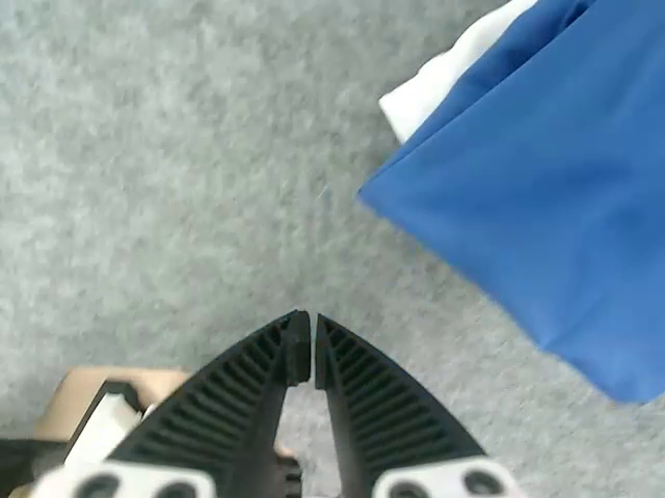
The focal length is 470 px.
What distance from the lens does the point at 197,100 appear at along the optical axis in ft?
0.633

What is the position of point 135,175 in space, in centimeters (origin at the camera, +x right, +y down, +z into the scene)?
(-9.1, -3.3, 20.7)

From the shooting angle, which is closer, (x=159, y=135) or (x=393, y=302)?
(x=159, y=135)

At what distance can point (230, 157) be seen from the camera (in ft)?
0.664

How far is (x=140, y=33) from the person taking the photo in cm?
18.3

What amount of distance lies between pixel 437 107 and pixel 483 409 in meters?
0.171

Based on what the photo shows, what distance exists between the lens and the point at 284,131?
0.197 m

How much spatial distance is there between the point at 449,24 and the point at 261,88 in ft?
0.253

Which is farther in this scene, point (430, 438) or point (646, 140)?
point (646, 140)

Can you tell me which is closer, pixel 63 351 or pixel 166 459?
pixel 166 459

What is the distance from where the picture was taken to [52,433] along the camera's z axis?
0.276 m

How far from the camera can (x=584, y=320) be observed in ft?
0.602

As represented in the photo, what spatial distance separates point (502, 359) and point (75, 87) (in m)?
0.235

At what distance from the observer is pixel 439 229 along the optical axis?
0.176 metres

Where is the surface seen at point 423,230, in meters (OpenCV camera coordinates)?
(0.031, -0.007, 0.177)

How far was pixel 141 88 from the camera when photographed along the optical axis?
0.191 meters

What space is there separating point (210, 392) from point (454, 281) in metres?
0.153
